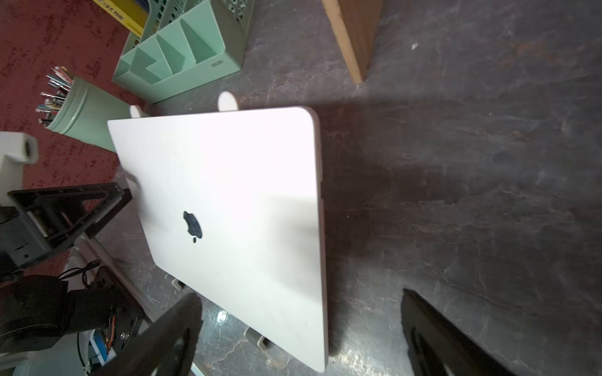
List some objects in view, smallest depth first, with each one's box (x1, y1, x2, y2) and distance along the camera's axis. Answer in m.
- wooden board: [108, 107, 328, 372], 0.183 m
- wooden board: [322, 0, 383, 83], 0.215 m
- green pen cup: [46, 76, 130, 152], 0.387 m
- green desk organizer: [113, 0, 254, 103], 0.446 m

